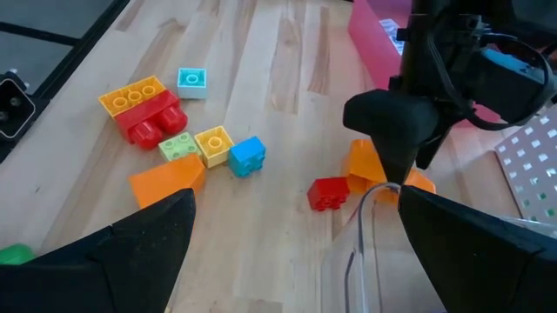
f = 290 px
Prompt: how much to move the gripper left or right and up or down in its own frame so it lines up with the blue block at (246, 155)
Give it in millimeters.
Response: left by 41mm, down by 42mm

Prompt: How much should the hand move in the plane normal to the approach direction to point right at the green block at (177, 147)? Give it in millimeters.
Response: left by 110mm, down by 35mm

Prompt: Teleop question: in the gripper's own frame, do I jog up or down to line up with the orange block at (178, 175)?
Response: down

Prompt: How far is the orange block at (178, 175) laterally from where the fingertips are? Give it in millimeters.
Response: left by 99mm

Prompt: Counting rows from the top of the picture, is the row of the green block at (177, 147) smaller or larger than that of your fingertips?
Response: smaller

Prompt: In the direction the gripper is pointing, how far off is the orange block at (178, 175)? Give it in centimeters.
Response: approximately 13cm

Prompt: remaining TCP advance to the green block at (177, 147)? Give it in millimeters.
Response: approximately 169mm

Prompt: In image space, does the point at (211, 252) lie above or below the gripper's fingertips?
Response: below

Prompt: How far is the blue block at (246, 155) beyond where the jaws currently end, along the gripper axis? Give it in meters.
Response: approximately 0.16m

